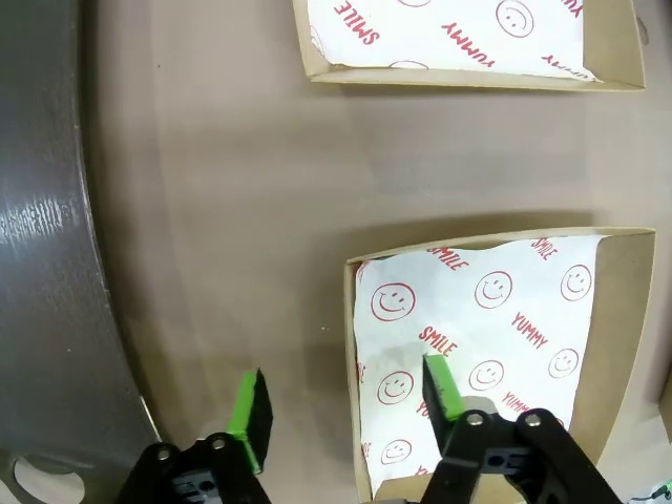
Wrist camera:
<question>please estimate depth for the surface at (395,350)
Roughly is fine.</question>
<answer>16cm from the camera.</answer>
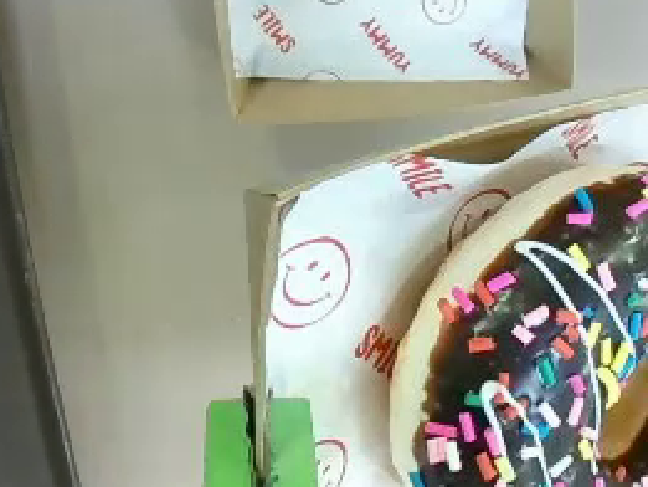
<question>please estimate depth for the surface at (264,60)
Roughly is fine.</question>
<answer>34cm from the camera.</answer>
